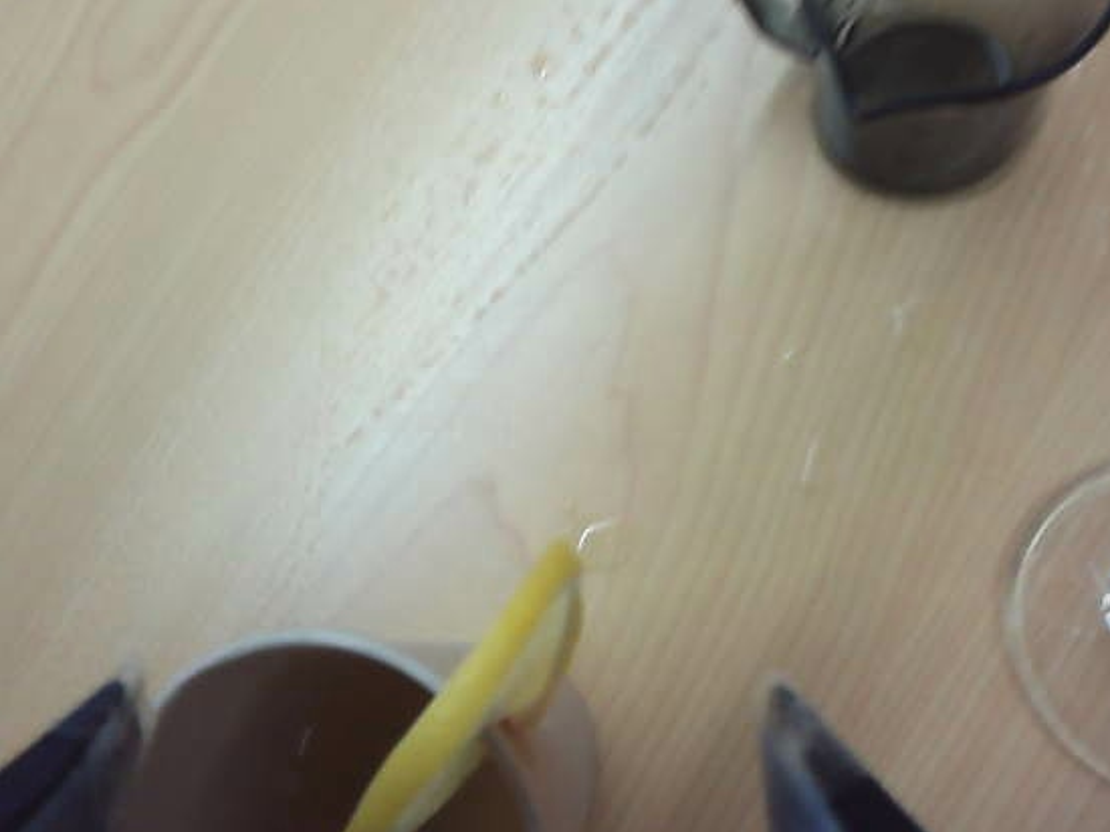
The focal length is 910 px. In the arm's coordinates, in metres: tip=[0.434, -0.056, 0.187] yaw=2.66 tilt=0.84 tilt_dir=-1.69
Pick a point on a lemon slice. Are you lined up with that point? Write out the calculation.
Lemon slice: at (471, 703)
Spot straight below the gripper: (702, 656)
Gap right in the picture ≈ -0.005 m
Gap up in the picture ≈ -0.001 m
Picture right, in the arm's axes = (cos(yaw), sin(yaw)) = (cos(2.66), sin(2.66)) = (-0.886, 0.463)
Picture up, in the arm's axes = (-sin(yaw), cos(yaw)) = (-0.463, -0.886)
Move = gap right × picture right + gap up × picture up = -0.005 × (-0.886, 0.463) + (-0.001) × (-0.463, -0.886) = (0.005, -0.001) m
New position = tip + move = (0.434, -0.056) + (0.005, -0.001) = (0.439, -0.057) m
Distance to move = √(0.005² + (-0.001)²) = 0.005 m
Lined up (within 0.02 m)? 0.005 < 0.02, so yes
